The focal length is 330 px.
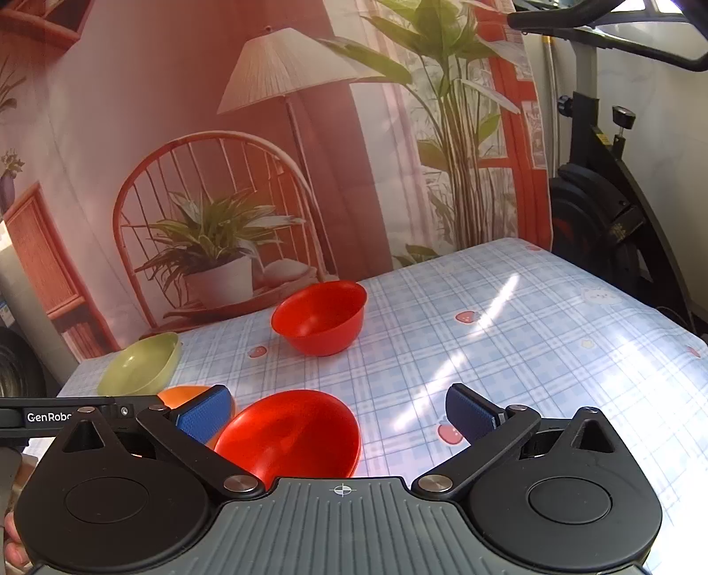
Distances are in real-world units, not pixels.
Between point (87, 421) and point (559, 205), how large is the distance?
0.92m

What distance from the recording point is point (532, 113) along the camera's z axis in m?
0.50

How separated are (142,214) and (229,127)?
0.23 m

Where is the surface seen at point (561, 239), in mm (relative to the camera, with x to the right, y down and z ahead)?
(579, -179, 704)

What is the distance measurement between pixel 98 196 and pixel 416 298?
24.27 inches

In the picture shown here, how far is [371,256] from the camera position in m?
0.65

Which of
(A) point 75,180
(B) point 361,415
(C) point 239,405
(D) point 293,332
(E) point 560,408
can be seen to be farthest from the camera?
(A) point 75,180

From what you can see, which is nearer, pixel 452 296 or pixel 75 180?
pixel 452 296

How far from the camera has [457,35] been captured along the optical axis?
42.4cm

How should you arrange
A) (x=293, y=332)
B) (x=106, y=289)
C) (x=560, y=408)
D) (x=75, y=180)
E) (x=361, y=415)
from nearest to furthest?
1. (x=560, y=408)
2. (x=361, y=415)
3. (x=293, y=332)
4. (x=75, y=180)
5. (x=106, y=289)

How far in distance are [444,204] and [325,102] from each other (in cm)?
29.3

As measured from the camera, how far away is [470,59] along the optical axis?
1.473ft

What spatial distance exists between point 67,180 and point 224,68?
0.39m

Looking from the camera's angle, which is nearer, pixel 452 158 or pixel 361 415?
pixel 361 415

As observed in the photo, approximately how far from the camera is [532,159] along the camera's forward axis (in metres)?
0.55

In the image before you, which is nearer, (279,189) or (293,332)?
(293,332)

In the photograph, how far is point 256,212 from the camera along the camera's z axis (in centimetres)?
56.9

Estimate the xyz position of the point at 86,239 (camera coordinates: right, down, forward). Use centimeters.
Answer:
(-52.7, -14.4, 53.7)

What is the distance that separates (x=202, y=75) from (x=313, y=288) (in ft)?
1.38

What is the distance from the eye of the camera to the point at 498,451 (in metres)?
0.07

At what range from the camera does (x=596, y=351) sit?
25.9 centimetres

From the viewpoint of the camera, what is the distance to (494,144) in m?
0.54

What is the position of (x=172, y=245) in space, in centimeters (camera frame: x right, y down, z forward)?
(-32.0, -12.1, 57.5)
